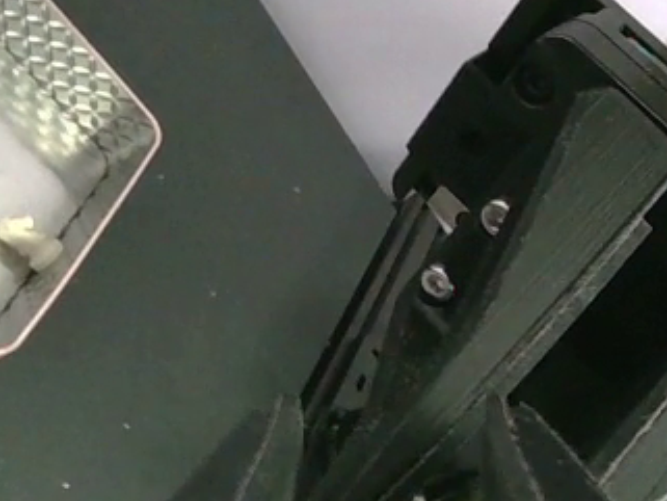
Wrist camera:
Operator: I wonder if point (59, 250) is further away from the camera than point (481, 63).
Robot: yes
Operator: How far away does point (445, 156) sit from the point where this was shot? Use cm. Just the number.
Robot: 16.6
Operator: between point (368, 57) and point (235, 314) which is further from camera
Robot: point (368, 57)
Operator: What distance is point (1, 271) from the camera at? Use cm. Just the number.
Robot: 40.3
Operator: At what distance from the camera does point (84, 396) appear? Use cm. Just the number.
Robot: 42.1
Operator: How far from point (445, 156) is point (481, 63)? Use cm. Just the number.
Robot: 2.1
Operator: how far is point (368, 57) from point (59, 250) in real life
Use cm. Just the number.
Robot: 40.4
